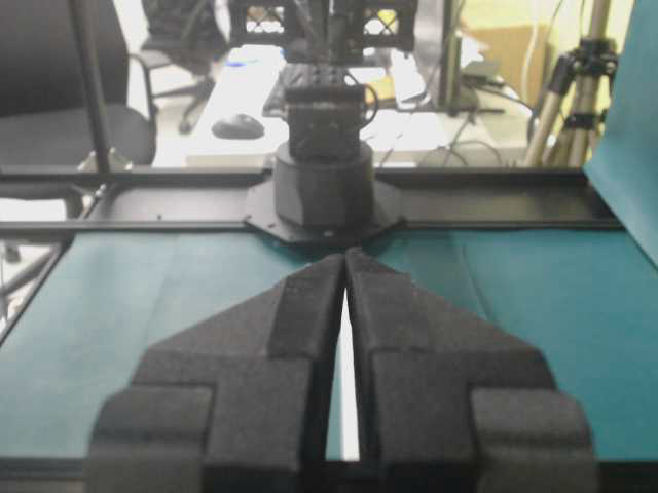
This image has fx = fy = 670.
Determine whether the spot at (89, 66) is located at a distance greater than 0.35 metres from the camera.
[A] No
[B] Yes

B

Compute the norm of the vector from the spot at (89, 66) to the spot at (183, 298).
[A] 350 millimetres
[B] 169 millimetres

A

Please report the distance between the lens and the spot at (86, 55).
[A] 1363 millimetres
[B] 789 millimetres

B

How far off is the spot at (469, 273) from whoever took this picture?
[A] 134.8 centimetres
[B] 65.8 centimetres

B

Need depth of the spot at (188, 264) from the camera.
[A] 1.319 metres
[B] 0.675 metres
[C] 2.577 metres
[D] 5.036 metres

B

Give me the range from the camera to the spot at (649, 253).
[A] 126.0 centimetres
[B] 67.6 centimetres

B

